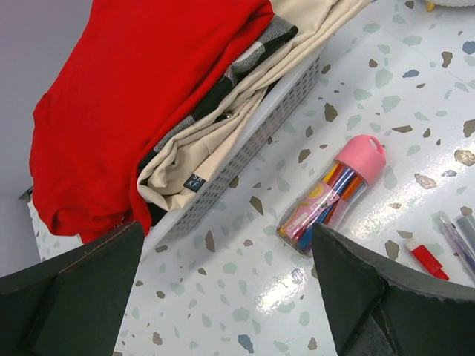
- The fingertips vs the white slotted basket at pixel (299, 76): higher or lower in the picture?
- lower
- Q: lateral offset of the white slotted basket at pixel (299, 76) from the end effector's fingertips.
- right 58 mm
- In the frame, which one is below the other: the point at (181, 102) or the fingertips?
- the fingertips
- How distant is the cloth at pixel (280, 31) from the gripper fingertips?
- 167 mm
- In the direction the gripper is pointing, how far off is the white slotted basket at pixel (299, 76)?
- 149 mm
